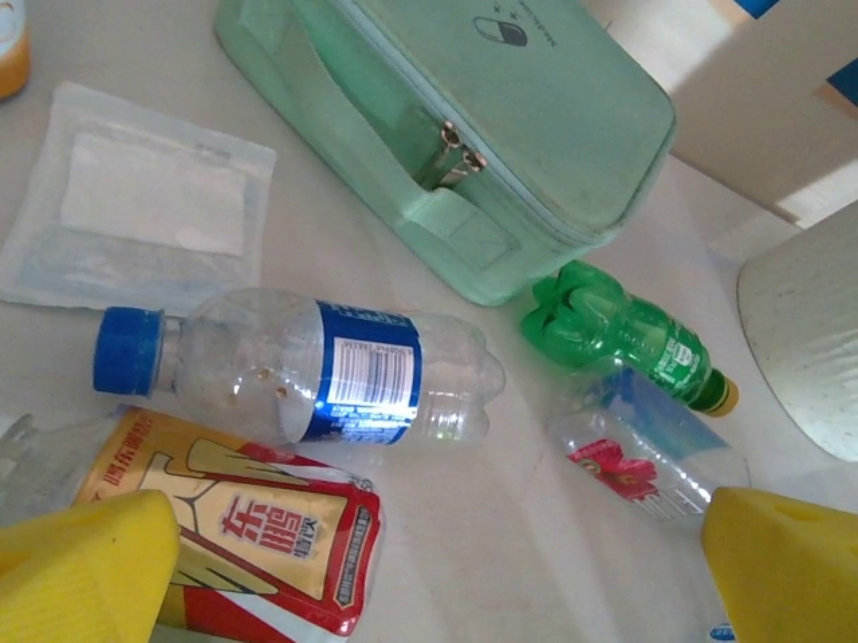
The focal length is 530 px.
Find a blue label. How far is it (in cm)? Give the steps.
Position in the image: (368, 395)
Edges: (358, 441), (372, 311)
Apparent size = sqrt((372 - 358)**2 + (441 - 311)**2) = 131 px
Physical size ~ 5.2 cm
Depth = focal length * physical size / apparent size = 530 * 5.2 / 131 = 21.0 cm
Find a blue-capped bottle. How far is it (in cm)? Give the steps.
Position in the image: (278, 367)
Edges: (98, 340), (490, 400)
Apparent size = sqrt((490 - 98)**2 + (400 - 340)**2) = 397 px
Physical size ~ 14.9 cm
Depth = focal length * physical size / apparent size = 530 * 14.9 / 397 = 19.9 cm
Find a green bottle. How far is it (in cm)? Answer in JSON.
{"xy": [585, 322], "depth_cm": 29.8}
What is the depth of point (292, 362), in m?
0.184
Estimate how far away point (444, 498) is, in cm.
25.8
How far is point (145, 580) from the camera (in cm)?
8.6
